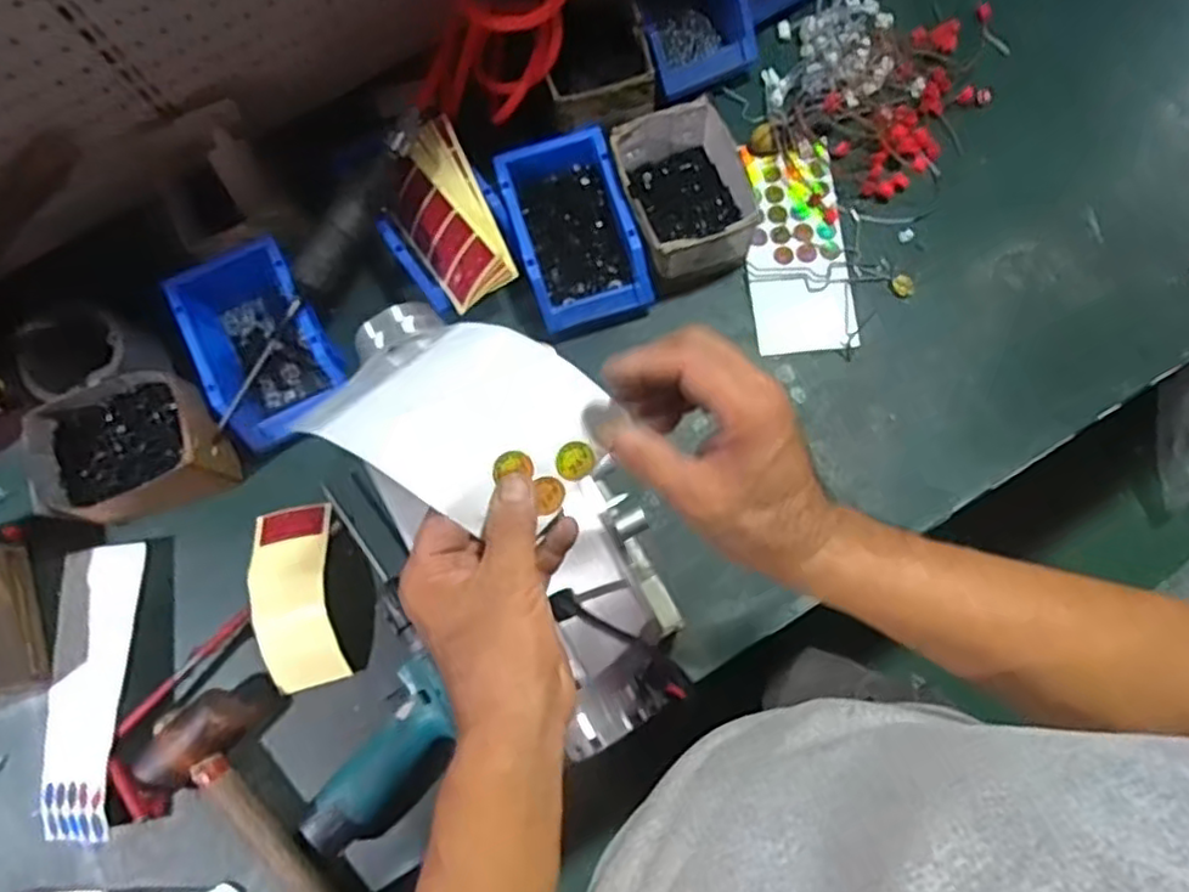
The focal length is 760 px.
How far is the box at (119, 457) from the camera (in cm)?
73.6
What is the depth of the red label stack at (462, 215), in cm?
76.8
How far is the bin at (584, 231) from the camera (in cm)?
78.7
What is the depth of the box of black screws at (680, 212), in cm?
78.4
